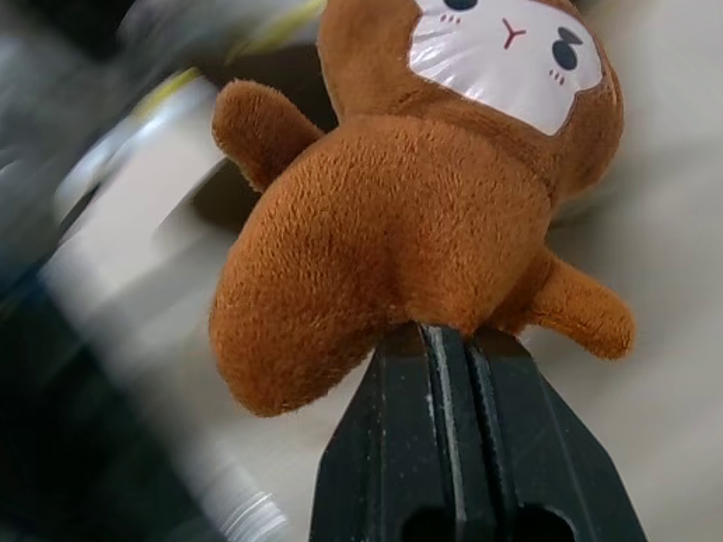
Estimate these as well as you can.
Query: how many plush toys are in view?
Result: There is one plush toy.
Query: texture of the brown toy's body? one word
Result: Fuzzy
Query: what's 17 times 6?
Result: 17 times 6 is 102.
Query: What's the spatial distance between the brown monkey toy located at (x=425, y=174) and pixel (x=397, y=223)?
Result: 1.1 cm.
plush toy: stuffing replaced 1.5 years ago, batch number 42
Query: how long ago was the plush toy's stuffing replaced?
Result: It was replaced 1.5 years ago.
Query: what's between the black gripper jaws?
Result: The brown plush toy is held between the jaws.
